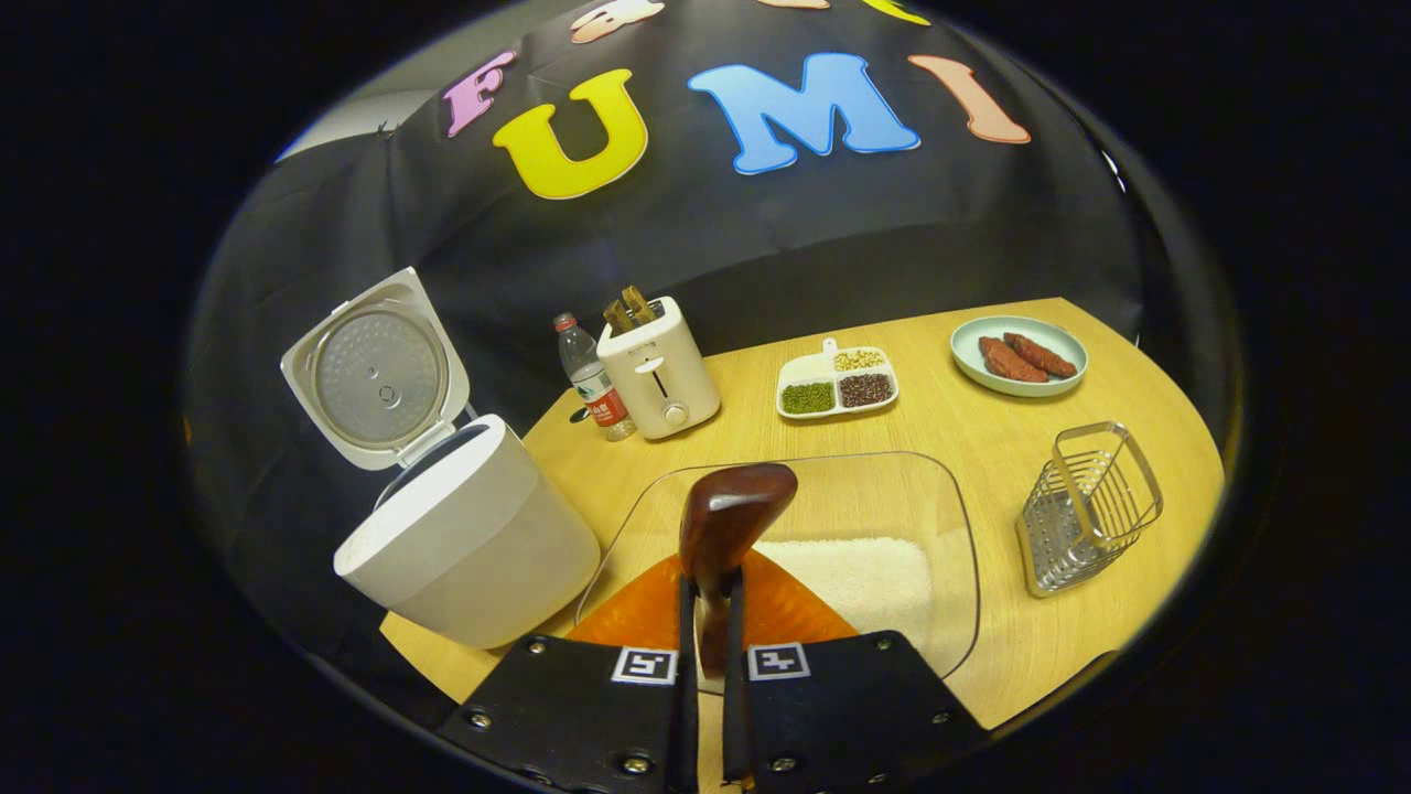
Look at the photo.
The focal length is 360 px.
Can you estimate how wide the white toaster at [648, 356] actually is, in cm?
12 centimeters
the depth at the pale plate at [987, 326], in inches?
15 inches
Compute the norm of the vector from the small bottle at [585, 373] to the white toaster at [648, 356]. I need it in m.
0.11 meters
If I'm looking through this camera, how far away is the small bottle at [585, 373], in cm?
47 centimeters
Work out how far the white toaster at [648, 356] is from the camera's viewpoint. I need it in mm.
424 millimeters
